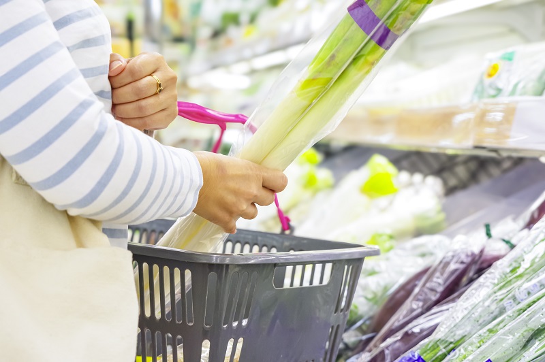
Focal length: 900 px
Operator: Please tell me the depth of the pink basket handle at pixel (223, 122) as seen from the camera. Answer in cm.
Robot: Estimated at 111.0 cm.
